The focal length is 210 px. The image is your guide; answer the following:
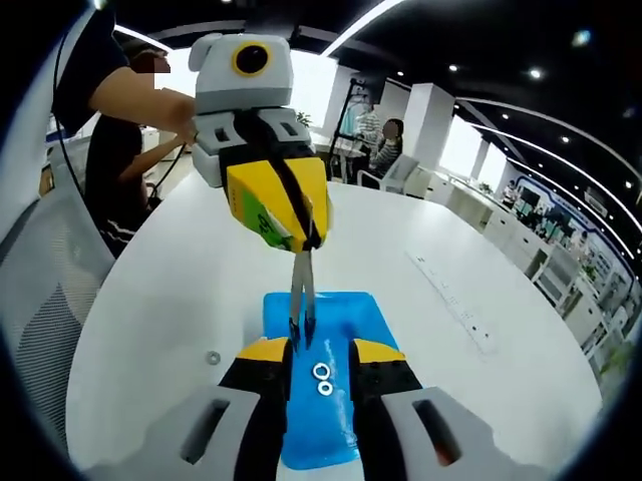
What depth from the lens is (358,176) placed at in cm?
225.4

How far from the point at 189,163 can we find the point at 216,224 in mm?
3789

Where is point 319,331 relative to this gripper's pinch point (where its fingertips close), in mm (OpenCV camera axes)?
(-7, 41, 112)

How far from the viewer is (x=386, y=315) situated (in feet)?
0.93

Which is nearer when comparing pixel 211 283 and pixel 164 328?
pixel 164 328

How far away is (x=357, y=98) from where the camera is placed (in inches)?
62.93

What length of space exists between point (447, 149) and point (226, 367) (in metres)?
5.46

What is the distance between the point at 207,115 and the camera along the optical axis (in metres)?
0.12

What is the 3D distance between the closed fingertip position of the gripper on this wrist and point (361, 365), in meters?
0.05

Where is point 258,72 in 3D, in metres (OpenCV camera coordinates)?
(-0.047, -0.127, 0.112)

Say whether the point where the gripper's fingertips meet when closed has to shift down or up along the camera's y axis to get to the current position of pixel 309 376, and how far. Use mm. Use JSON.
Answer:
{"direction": "down", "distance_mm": 71}

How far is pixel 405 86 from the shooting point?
3424 millimetres

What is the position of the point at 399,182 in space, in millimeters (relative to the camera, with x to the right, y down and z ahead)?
(818, -659, 2072)

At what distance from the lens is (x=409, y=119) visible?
3.48 m

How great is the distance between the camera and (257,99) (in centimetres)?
12.9

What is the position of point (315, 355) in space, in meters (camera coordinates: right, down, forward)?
(-0.007, 0.120, 0.208)

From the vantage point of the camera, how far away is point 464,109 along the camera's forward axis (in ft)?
11.06

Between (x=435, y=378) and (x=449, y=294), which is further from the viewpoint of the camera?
(x=449, y=294)

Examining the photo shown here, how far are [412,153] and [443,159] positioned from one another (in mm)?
1350

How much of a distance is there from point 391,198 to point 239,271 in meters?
0.69

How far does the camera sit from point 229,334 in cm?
20.6

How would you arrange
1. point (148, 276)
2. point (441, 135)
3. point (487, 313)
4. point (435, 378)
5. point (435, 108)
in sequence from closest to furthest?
point (435, 378) → point (148, 276) → point (487, 313) → point (435, 108) → point (441, 135)

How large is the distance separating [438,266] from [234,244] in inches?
17.14

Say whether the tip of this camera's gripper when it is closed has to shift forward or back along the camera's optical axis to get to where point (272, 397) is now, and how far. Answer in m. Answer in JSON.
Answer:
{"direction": "back", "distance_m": 0.066}

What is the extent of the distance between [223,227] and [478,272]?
2.094ft

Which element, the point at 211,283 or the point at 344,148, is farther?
the point at 344,148

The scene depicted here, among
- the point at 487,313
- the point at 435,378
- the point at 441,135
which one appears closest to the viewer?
the point at 435,378
